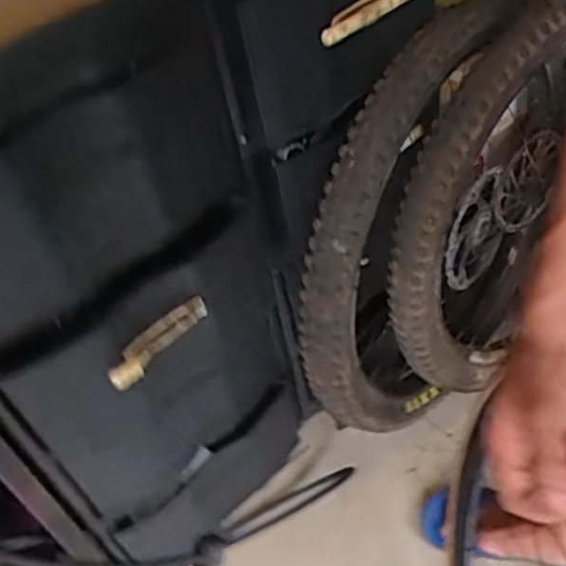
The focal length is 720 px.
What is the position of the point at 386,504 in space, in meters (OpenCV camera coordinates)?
(0.167, 0.338, 1.171)

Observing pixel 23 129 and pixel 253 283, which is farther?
pixel 253 283

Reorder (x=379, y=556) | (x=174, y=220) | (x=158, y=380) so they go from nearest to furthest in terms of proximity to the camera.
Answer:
(x=174, y=220) < (x=158, y=380) < (x=379, y=556)

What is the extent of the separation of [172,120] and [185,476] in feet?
1.772

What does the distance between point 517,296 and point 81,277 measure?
33.21 inches

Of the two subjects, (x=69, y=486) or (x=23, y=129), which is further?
(x=69, y=486)

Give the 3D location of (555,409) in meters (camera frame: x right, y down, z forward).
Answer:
(0.179, 0.083, 0.467)

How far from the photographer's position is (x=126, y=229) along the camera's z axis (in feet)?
2.445

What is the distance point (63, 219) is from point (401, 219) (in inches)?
15.14

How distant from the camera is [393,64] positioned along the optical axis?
2.711 ft

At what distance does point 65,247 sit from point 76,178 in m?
0.072

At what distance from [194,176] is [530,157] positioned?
55.2cm

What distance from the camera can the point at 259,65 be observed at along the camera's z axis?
2.463ft

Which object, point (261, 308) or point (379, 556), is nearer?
point (261, 308)

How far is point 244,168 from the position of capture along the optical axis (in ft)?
2.623

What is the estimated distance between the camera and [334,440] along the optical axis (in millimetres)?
1224

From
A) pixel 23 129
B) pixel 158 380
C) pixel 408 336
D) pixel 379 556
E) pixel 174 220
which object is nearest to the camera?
pixel 23 129

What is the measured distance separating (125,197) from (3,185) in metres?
0.116

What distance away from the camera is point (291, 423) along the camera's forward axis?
1.248 meters

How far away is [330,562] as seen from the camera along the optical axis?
112.7 cm

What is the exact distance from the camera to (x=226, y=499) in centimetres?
117.0

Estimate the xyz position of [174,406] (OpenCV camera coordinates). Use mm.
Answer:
(-122, 141, 925)

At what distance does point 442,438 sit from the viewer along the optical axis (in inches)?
47.64
